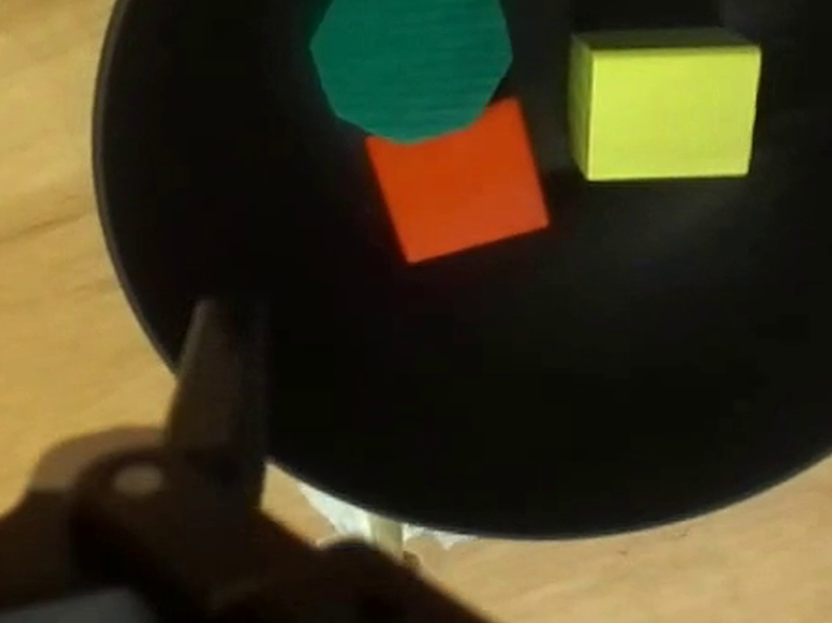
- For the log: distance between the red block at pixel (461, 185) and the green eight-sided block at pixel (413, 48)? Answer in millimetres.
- 38 mm
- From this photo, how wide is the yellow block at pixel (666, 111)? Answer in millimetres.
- 38 mm
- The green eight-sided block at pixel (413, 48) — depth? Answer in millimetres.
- 262 mm
